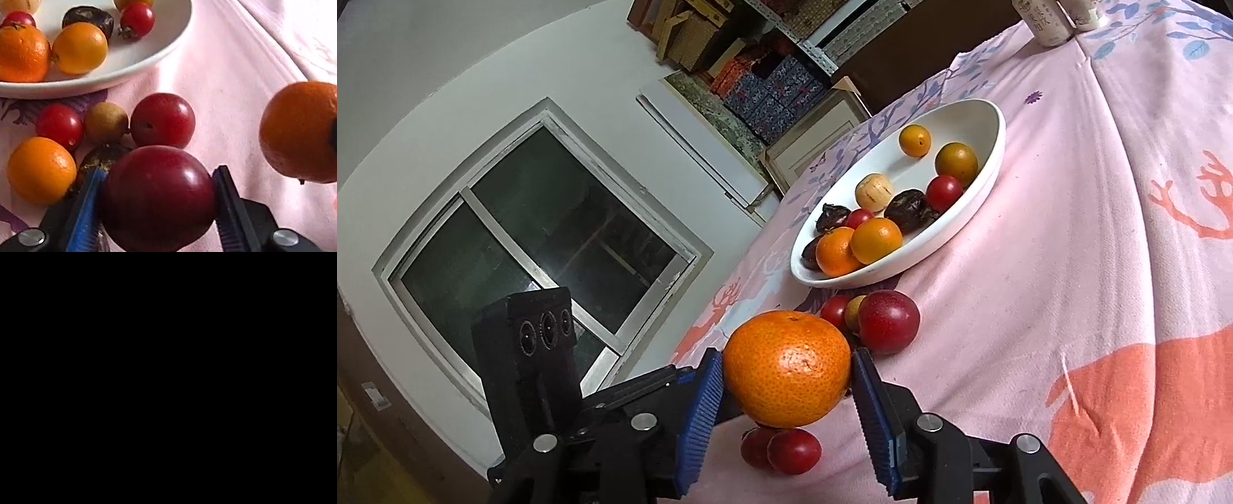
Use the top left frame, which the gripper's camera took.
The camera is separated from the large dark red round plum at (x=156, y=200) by 9.7 cm.
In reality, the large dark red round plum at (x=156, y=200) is 3.9 cm wide.
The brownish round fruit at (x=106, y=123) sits 19.5 cm from the camera.
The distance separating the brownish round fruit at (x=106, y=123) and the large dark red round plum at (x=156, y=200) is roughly 10.3 cm.
